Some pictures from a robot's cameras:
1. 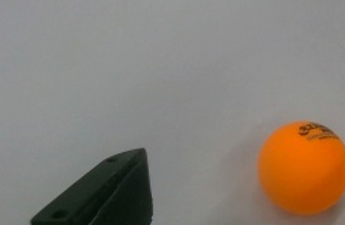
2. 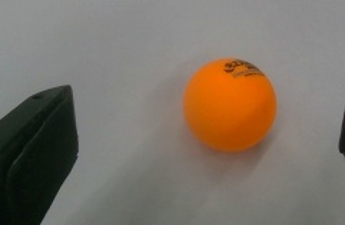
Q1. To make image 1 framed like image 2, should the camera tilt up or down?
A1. down

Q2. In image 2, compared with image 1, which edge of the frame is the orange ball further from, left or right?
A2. right

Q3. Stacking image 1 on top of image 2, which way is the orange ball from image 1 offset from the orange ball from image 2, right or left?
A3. right

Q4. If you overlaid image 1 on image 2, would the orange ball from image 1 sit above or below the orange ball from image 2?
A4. below

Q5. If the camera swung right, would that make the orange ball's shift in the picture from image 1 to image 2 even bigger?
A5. yes

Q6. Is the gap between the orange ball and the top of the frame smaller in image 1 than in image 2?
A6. no

